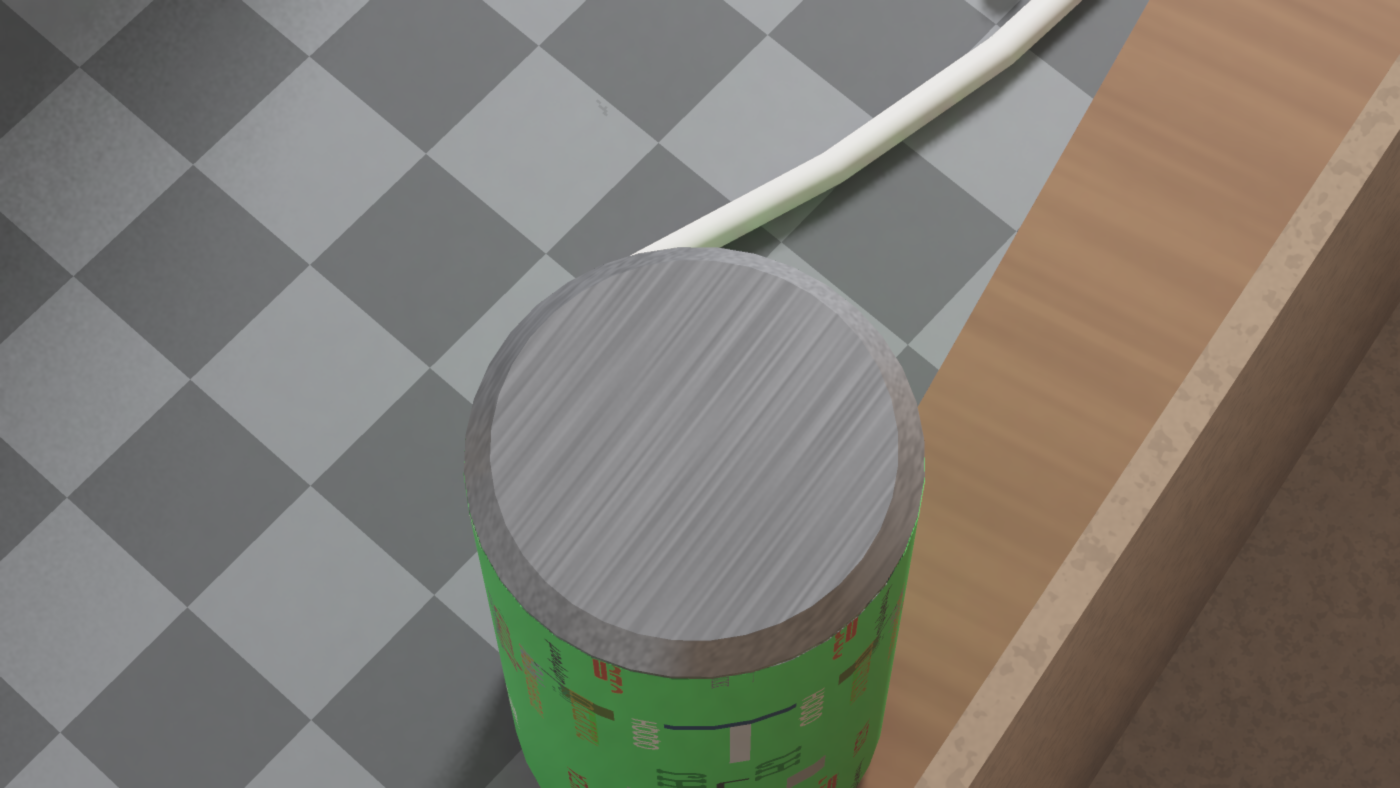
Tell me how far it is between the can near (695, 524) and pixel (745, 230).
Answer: About 15.6 centimeters.
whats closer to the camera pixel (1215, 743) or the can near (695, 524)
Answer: Looks like the can near (695, 524).
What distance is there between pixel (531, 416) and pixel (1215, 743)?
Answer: ~16.5 centimeters
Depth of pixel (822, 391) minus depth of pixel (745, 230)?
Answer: I'd say -14.0 centimeters.
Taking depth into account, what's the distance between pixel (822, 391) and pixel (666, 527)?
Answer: Somewhere around 3.0 centimeters.
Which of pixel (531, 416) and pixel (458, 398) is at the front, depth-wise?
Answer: That would be pixel (531, 416).
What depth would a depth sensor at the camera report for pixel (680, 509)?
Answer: Approximately 43.6 centimeters.
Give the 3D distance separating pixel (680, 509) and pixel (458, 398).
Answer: Roughly 14.6 centimeters in a straight line.
